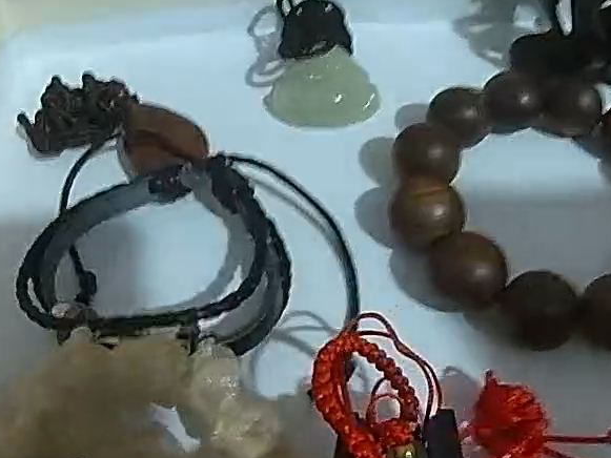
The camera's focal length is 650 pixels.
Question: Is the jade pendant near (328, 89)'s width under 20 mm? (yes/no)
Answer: No

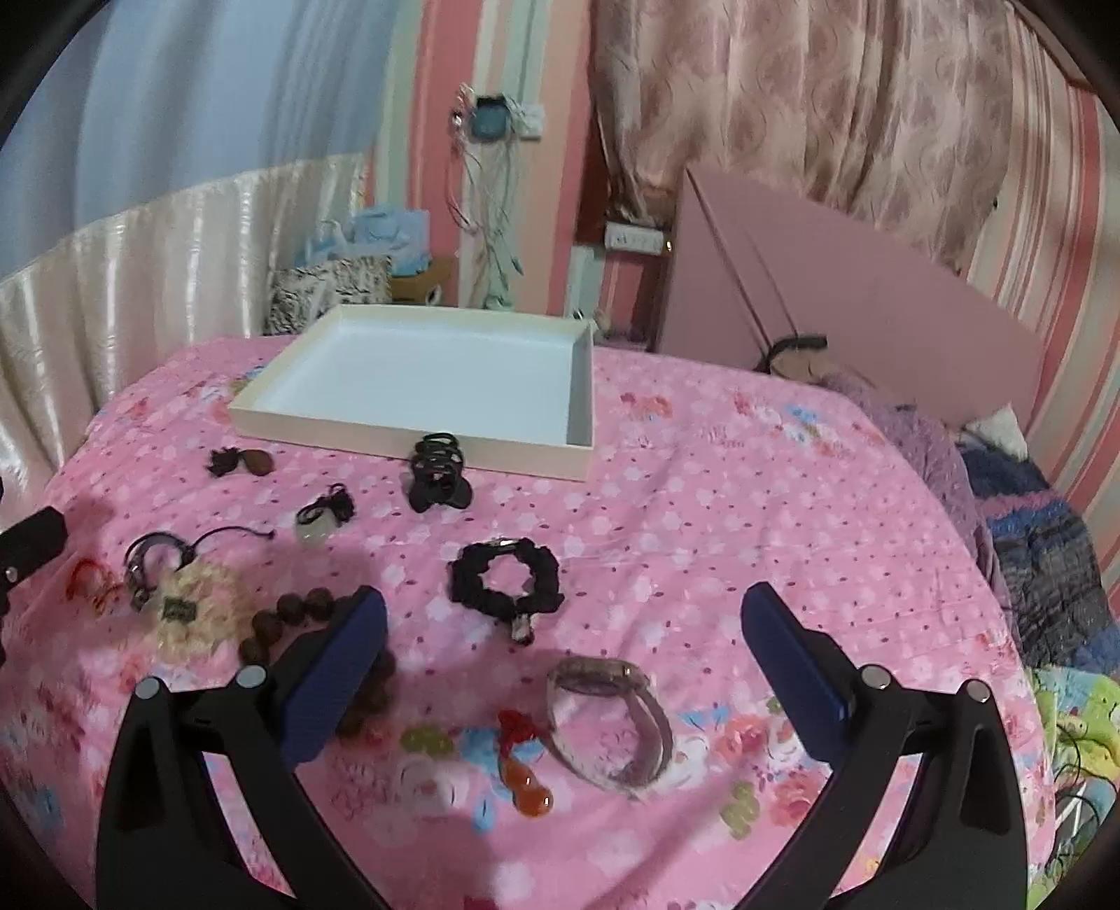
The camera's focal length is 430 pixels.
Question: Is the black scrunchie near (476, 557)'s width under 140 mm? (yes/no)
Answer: Yes

